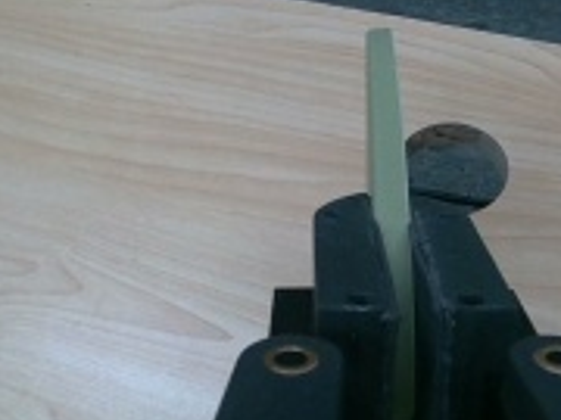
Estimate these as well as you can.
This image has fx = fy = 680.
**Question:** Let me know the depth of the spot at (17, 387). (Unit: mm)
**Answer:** 278

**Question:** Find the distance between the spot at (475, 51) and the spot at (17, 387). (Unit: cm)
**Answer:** 25.7

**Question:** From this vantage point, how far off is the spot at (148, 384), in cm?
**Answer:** 26.9

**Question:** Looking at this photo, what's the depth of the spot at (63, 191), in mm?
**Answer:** 326

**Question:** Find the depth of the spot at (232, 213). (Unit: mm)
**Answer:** 304

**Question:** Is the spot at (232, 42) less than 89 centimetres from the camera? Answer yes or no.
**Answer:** yes

